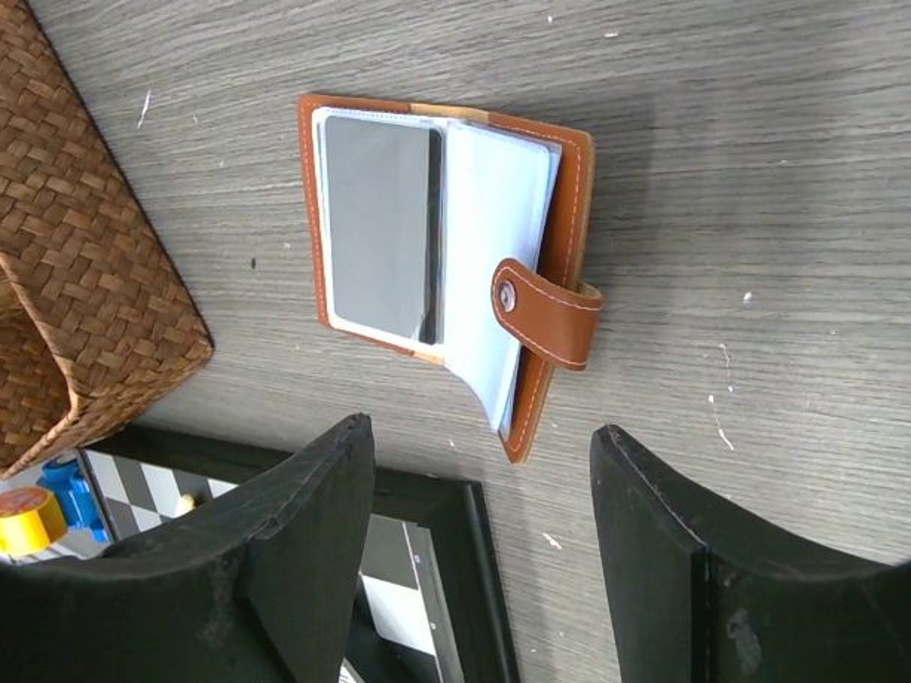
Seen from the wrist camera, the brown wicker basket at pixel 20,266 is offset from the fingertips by 22.8 centimeters to the left.
